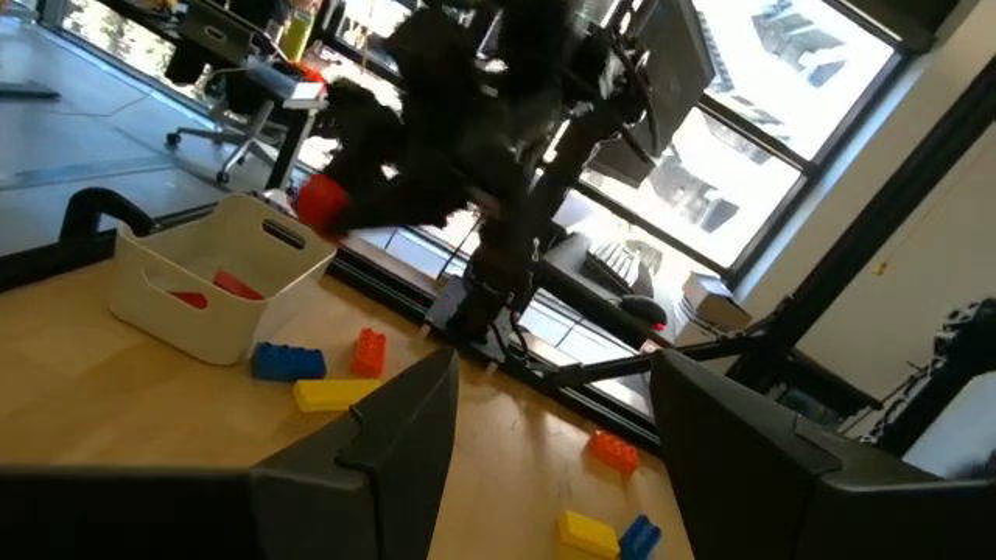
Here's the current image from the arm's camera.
1. Which word, right or left, makes 'the yellow block at (327, 395) is not to the ___ of the gripper' true from the camera's view?
right
2. Pulling the yellow block at (327, 395) to centre it in the picture: is the trailing edge its left or right side?
left
